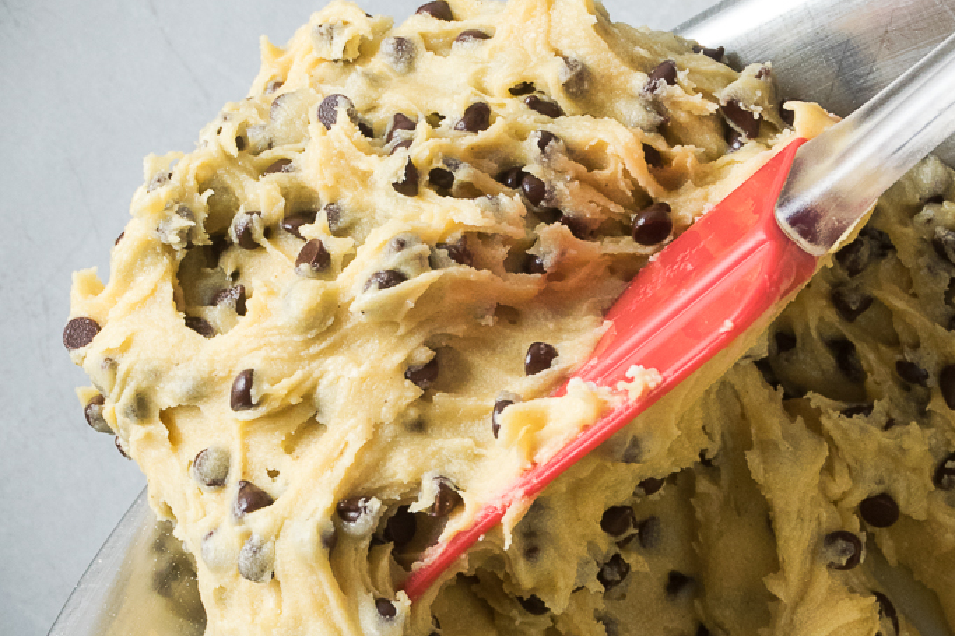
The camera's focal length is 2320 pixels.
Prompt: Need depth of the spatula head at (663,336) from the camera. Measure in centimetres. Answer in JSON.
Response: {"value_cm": 30.7}

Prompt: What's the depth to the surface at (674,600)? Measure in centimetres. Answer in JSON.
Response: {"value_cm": 33.9}

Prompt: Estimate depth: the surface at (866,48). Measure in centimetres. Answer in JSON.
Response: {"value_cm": 33.1}

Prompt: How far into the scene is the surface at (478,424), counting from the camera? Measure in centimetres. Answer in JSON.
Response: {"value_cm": 31.1}

